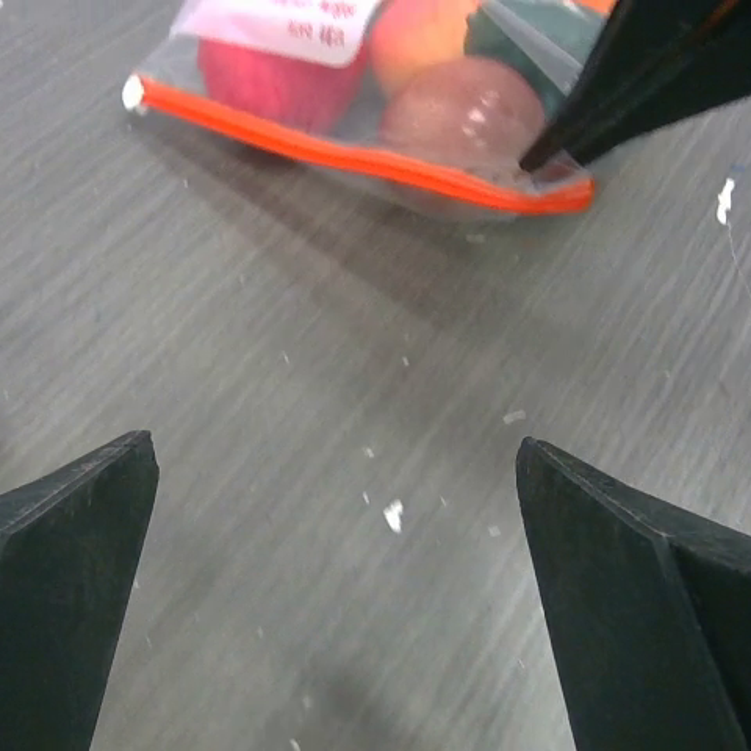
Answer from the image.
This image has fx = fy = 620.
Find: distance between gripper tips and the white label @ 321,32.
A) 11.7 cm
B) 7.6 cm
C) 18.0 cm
C
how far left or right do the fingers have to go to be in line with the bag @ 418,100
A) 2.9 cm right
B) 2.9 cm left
A
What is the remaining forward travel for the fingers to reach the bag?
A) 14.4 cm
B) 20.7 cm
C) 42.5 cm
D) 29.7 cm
A
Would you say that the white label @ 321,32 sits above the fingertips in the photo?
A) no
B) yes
B
